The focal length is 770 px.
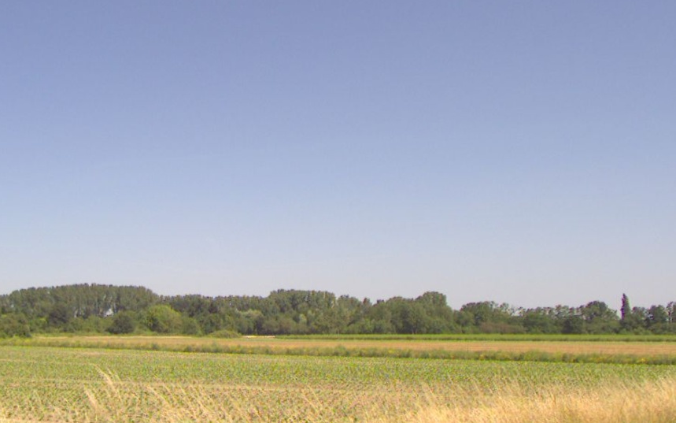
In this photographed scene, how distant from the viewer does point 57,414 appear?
20.3m

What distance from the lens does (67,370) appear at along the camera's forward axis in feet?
162

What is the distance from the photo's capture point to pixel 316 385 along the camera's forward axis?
37010mm

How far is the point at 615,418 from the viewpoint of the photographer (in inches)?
422

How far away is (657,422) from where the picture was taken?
11527 millimetres

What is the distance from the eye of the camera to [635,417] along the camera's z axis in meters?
10.8

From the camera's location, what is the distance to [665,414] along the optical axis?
11.6 metres
